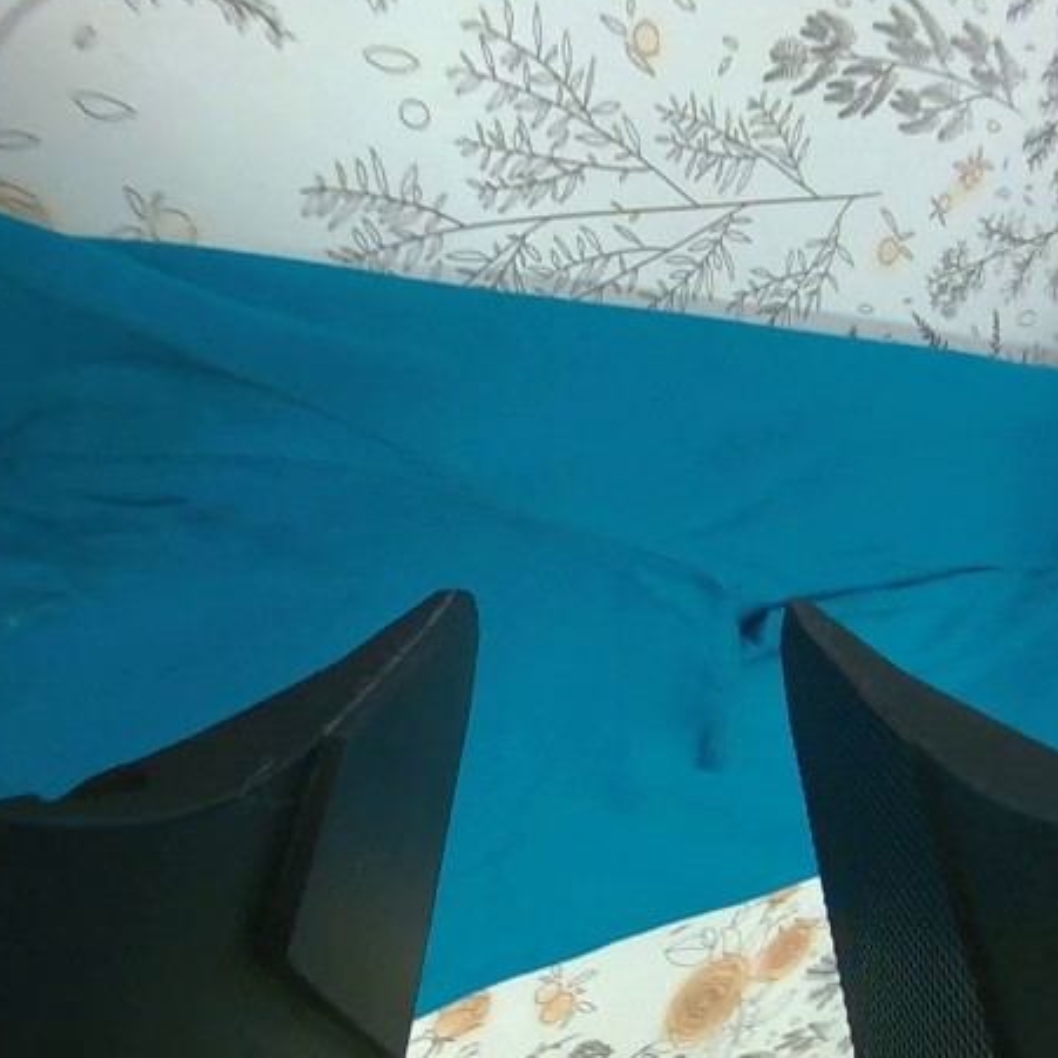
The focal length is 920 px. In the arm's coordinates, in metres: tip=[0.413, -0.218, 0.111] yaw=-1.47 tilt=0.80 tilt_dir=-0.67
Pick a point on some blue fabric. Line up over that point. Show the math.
Blue fabric: at (186, 465)
Going straight down, the gripper lands at: (416, 483)
Gap right in the image: about -0.047 m
Gap up in the image: about 0.012 m
Image right, in the arm's axes = (cos(yaw), sin(yaw)) = (cos(-1.47), sin(-1.47)) = (0.101, -0.995)
Image up, in the arm's axes = (-sin(yaw), cos(yaw)) = (0.995, 0.101)
Move = gap right * image right + gap up * image up = -0.047 * (0.101, -0.995) + 0.012 * (0.995, 0.101) = (0.007, 0.048) m
Target = tip + move = (0.413, -0.218) + (0.007, 0.048) = (0.420, -0.170) m
Length of the move = sqrt(0.007^2 + 0.048^2) = 0.049 m
Lined up already (within 0.02 m)? 0.049 >= 0.02, so no
